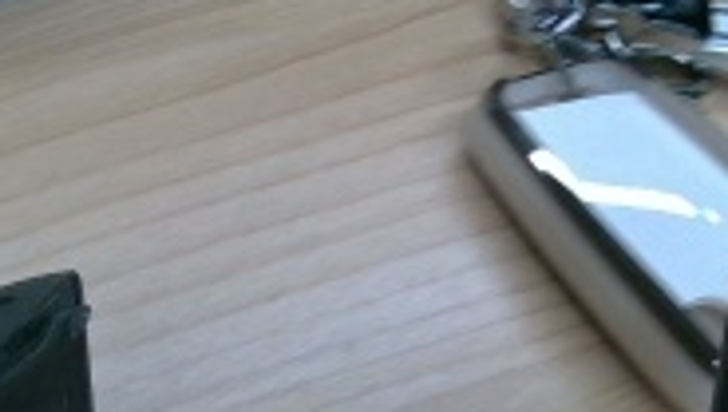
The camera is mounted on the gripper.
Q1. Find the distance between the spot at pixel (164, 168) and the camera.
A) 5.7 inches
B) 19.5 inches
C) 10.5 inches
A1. A

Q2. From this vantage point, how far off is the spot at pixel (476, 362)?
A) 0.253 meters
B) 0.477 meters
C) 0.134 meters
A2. C

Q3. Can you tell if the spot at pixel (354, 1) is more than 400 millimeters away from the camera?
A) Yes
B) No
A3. B

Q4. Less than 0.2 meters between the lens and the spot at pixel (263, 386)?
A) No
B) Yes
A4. B

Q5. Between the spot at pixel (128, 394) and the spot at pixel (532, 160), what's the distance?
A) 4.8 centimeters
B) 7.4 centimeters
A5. B

